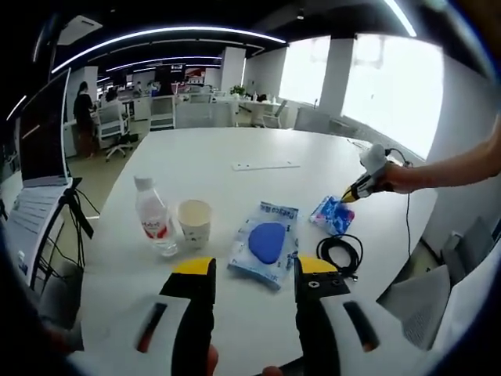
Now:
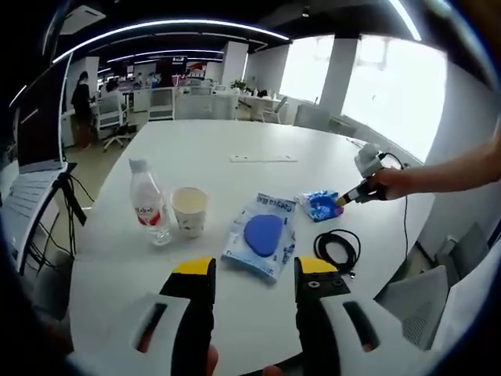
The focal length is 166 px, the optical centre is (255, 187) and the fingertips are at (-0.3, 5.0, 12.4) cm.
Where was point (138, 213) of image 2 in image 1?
[146, 227]
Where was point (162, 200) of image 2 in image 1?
[168, 214]
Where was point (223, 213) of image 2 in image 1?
[227, 223]
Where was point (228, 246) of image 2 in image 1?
[233, 255]
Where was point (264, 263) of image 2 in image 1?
[269, 270]
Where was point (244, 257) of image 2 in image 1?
[249, 265]
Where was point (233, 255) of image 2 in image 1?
[239, 264]
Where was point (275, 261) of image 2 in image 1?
[279, 267]
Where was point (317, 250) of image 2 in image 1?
[320, 254]
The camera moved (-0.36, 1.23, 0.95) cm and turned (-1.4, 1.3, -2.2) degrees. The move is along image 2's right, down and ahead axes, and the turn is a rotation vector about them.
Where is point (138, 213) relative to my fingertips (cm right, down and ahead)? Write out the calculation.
Match in image 1: (146, 227)
Lens distortion: too large to triangulate
Depth by eye ≈ 20.7 cm
Right of the camera ≈ -17.9 cm
Down from the camera ≈ 3.9 cm
Offset = (right, down, depth) - fingertips = (-17.9, 3.9, 20.7) - (-0.3, 5.0, 12.4) = (-17.6, -1.1, 8.3) cm
Between the fingers? no
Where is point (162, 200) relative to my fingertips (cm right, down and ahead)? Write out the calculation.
Match in image 1: (168, 214)
Lens distortion: too large to triangulate
Depth by eye ≈ 23.2 cm
Right of the camera ≈ -14.7 cm
Down from the camera ≈ 1.9 cm
Offset = (right, down, depth) - fingertips = (-14.7, 1.9, 23.2) - (-0.3, 5.0, 12.4) = (-14.4, -3.1, 10.8) cm
Between the fingers? no
